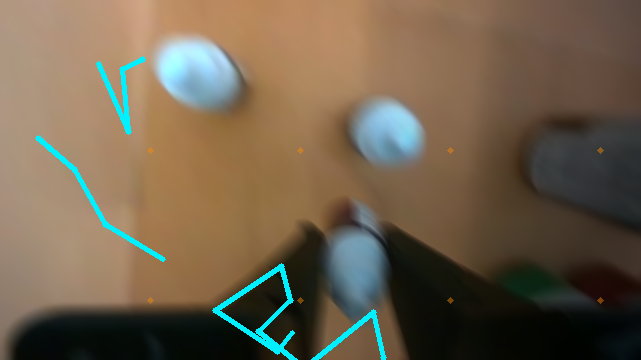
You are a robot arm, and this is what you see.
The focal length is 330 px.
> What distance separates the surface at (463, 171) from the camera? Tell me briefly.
About 12.9 centimeters from the camera.
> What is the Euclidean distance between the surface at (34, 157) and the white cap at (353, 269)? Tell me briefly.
Looks like 12.4 centimeters.
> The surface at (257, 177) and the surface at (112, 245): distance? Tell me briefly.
Somewhere around 6.5 centimeters.
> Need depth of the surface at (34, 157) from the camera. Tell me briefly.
Close to 12.0 centimeters.
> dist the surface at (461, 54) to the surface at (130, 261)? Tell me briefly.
The distance is about 15.2 centimeters.
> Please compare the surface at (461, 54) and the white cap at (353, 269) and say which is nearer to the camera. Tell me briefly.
The white cap at (353, 269), it seems.
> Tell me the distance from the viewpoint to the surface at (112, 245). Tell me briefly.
Somewhere near 12.9 centimeters.
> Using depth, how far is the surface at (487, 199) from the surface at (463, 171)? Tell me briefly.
approx 1.6 centimeters
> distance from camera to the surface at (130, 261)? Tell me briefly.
It's about 13.0 centimeters away.
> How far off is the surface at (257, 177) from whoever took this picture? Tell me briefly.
Roughly 12.6 centimeters.
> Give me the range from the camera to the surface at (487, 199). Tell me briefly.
It's about 13.3 centimeters away.
